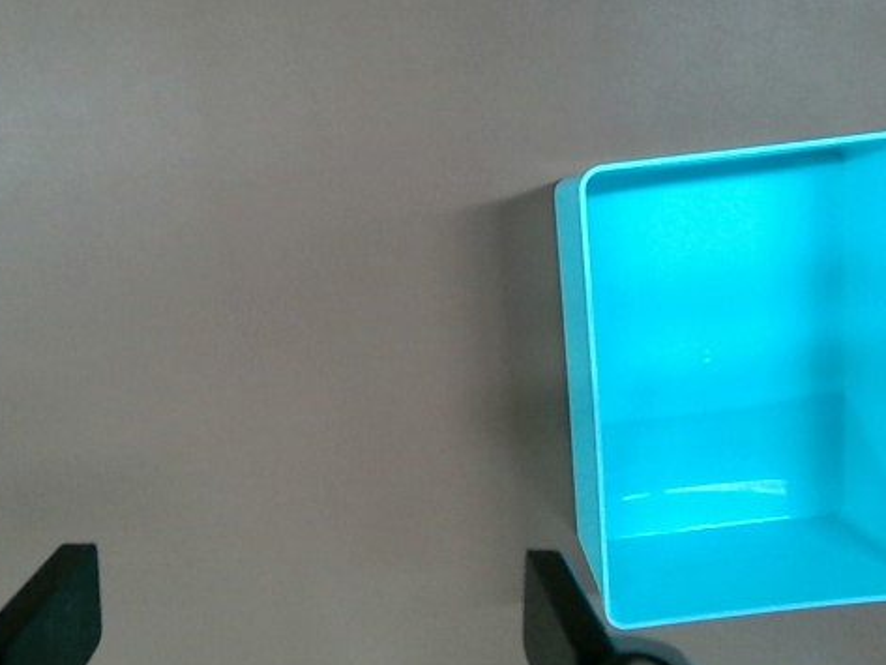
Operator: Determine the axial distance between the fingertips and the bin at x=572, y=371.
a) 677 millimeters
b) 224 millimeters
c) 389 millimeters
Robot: c
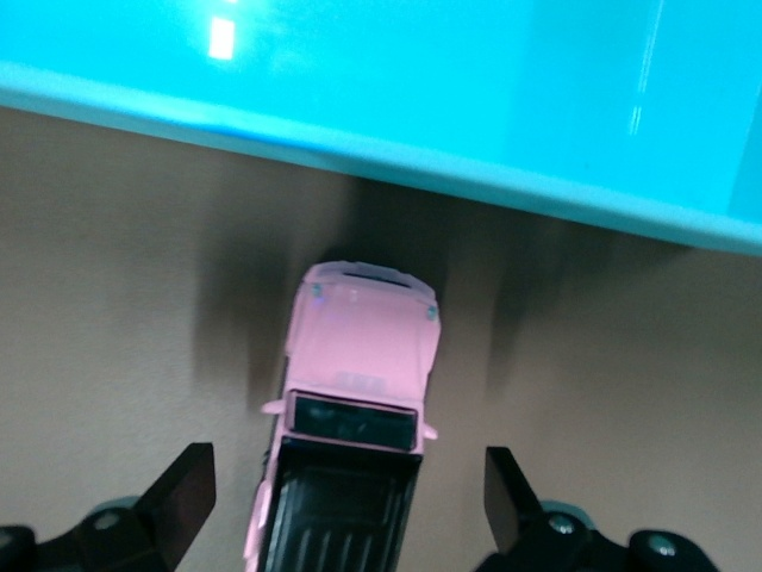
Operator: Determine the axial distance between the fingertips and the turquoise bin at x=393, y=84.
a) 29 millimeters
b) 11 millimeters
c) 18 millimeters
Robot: a
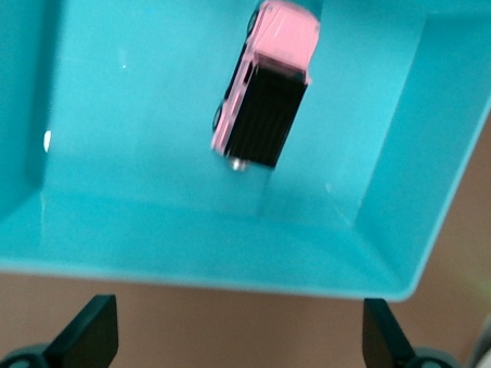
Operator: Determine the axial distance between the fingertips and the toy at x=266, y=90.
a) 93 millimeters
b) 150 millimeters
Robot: b
